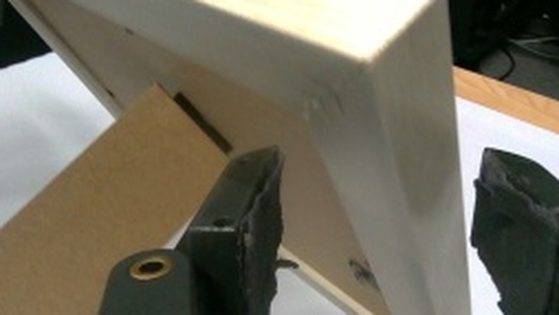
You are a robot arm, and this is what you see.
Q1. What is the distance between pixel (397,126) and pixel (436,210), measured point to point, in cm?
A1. 2.8 centimetres.

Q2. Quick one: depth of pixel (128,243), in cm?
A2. 19.3 centimetres.

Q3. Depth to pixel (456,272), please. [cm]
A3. 12.1 centimetres.

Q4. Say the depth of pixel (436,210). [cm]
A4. 8.8 centimetres.

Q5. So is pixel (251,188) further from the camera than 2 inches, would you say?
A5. Yes.

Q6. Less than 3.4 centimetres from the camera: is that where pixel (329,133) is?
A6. No.

